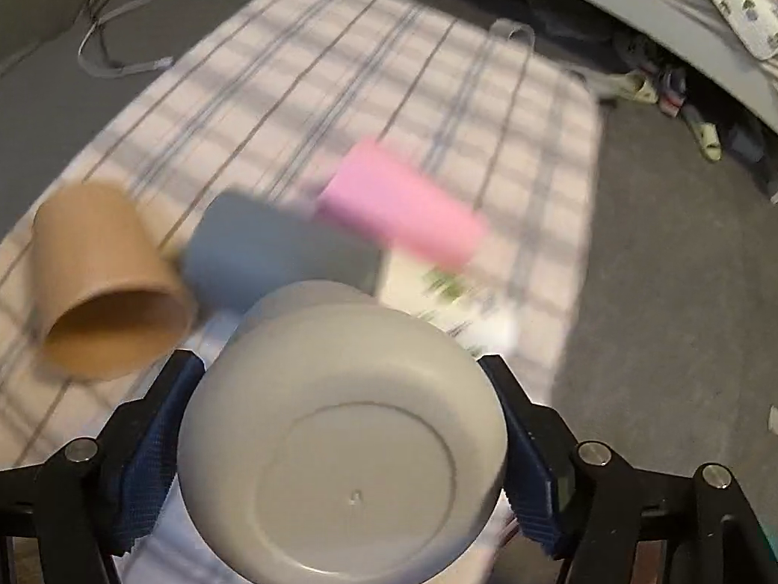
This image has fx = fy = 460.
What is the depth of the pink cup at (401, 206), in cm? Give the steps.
Actual size ≈ 9.9 cm
Opposite edges: (335, 170), (480, 249)
Apparent size = √((480 - 335)² + (249 - 170)²) = 165 px
Distance from the camera = focal length · actual size / apparent size = 460 · 9.9 / 165 = 27.6 cm
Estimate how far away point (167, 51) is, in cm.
70.4
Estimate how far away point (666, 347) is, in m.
0.850
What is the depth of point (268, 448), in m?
0.074
